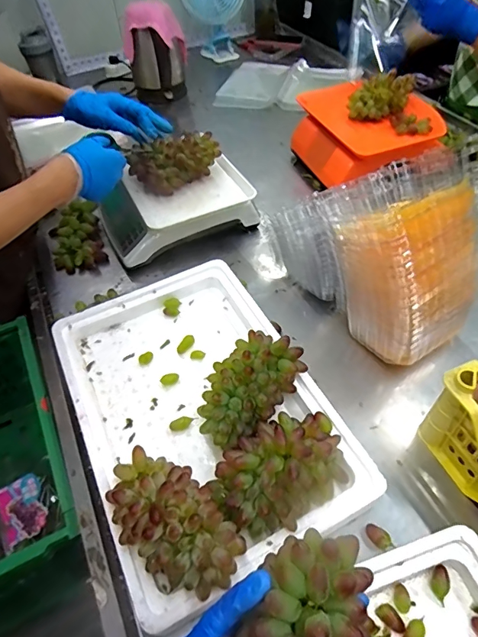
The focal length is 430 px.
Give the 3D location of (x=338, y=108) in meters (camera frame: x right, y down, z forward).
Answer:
(0.210, -0.442, 0.899)

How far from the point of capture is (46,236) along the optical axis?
83.9 centimetres

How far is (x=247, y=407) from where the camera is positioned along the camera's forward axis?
507 mm

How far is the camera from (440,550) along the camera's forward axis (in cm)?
44.0

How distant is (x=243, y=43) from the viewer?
4.574 ft

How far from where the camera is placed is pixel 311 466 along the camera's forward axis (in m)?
0.47

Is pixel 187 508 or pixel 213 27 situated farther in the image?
pixel 213 27

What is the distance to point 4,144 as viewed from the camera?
2.035 ft

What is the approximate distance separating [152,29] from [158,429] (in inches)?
38.07

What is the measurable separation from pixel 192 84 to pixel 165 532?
1.25m

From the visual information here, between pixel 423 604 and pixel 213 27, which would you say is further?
pixel 213 27

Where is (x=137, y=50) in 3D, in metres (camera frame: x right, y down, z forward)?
(-0.262, -0.690, 1.096)

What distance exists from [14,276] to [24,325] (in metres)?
0.13

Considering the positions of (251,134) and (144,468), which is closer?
(144,468)

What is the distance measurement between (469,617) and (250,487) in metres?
0.25

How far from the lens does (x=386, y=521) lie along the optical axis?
19.56 inches

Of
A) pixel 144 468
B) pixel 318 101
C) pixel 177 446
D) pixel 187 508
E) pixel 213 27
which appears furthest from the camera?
pixel 213 27

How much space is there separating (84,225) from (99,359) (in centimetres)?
31.2

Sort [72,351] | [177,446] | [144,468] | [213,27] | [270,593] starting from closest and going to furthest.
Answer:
[270,593]
[144,468]
[177,446]
[72,351]
[213,27]

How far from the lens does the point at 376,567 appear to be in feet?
1.42

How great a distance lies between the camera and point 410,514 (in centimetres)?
50.4

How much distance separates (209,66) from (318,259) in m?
1.00

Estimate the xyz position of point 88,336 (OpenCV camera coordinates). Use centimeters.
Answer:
(-23.5, 2.8, 66.7)
